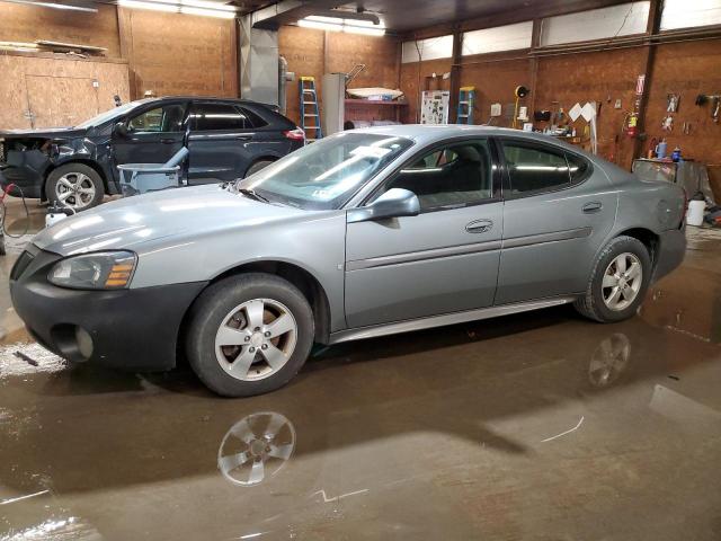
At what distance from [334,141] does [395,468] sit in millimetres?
2238

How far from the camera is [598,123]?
11039 millimetres

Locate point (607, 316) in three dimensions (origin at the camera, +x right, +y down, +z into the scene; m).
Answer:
(1.73, 0.32, 4.04)

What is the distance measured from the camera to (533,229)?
350 centimetres

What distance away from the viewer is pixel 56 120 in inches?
435

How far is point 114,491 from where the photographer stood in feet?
7.11

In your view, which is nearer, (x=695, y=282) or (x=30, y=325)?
(x=30, y=325)

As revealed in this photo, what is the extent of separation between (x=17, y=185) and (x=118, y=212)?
5076mm

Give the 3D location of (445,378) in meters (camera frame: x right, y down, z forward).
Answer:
(0.47, 0.60, 3.22)

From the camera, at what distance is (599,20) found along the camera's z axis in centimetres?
1087

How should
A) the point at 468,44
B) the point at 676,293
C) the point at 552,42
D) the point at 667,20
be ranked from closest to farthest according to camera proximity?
the point at 676,293 → the point at 667,20 → the point at 552,42 → the point at 468,44

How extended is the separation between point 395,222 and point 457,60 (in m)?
12.4

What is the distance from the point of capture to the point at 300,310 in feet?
9.60

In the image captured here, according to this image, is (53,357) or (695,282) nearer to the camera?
(53,357)

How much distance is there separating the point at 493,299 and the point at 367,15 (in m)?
9.69

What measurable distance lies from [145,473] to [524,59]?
1229cm

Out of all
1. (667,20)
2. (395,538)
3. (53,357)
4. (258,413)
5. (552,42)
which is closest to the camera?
(395,538)

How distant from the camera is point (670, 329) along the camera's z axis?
161 inches

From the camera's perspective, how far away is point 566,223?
363cm

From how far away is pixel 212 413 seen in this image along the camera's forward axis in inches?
108

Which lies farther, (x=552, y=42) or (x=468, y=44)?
(x=468, y=44)

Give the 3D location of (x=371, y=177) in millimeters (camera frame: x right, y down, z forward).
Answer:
(58, -502, 3123)

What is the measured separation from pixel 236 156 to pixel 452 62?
8.36m
